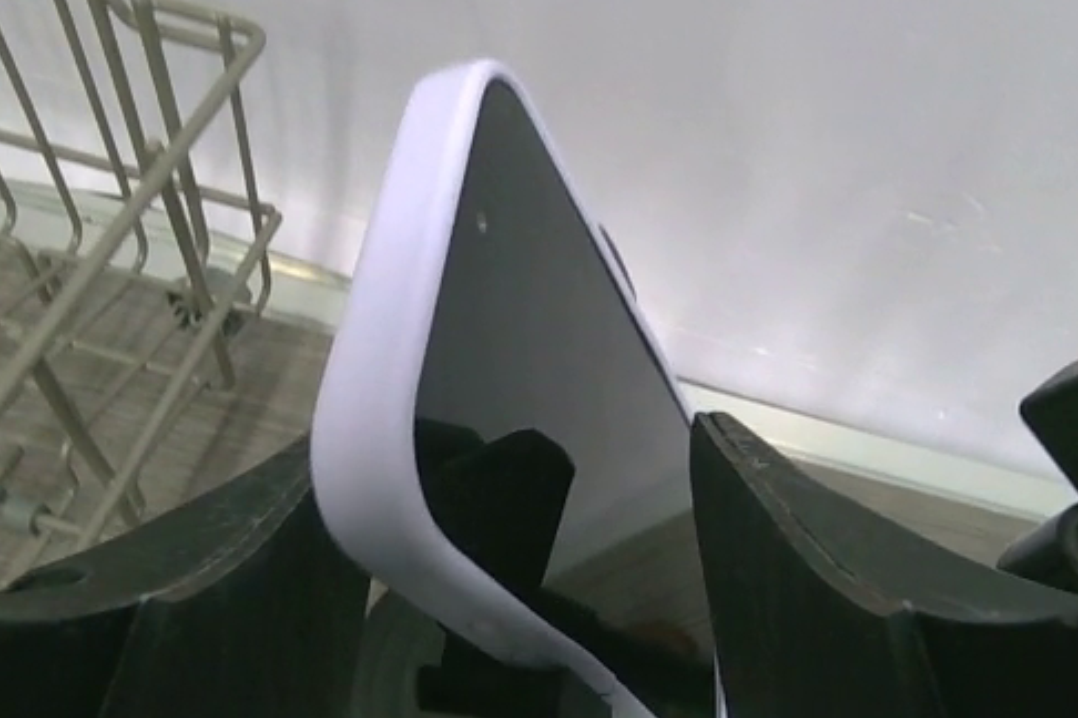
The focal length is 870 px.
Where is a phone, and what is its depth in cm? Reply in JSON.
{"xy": [500, 428], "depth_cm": 10.2}
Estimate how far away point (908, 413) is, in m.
0.421
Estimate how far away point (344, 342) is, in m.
0.088
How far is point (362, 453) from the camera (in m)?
0.081
